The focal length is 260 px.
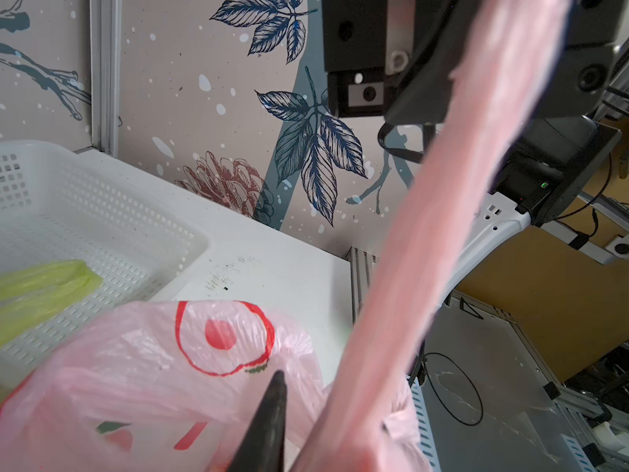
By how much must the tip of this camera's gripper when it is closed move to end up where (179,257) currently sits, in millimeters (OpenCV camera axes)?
(-212, -18, 319)

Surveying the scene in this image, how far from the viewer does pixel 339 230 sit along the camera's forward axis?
782 mm

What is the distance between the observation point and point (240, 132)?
0.670 m

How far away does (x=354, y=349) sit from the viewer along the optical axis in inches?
2.72

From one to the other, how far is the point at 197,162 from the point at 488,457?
2.803ft

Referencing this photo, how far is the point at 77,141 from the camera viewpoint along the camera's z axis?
653 mm

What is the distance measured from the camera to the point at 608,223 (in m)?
0.607

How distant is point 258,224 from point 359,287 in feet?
0.979

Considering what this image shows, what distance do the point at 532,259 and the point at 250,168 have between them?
0.864 meters

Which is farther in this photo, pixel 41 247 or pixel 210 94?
pixel 210 94

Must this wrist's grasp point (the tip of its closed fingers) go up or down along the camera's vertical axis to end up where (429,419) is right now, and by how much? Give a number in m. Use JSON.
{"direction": "down", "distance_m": 0.243}

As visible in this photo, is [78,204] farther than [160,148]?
No

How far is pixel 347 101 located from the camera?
0.410 ft

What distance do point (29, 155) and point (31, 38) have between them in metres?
0.265

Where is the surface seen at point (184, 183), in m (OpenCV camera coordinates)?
(-0.371, -0.143, 0.754)

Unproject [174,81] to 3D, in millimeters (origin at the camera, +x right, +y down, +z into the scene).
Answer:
(-336, -348, 626)

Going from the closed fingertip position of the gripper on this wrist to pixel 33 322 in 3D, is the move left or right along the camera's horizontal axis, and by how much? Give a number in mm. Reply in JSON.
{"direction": "left", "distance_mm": 174}

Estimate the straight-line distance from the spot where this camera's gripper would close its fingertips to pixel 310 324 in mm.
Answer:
426

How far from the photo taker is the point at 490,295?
2.882 ft

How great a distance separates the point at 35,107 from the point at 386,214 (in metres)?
0.832

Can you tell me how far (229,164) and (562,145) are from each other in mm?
663

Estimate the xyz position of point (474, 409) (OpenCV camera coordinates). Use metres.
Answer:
(0.305, 0.309, 0.513)

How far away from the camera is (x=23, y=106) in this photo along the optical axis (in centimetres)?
51.8

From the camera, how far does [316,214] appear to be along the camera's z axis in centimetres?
76.3

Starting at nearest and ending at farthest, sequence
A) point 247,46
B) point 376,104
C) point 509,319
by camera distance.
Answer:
1. point 376,104
2. point 247,46
3. point 509,319

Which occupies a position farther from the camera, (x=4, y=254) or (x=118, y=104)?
(x=118, y=104)

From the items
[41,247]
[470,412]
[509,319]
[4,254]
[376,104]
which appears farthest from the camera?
[509,319]
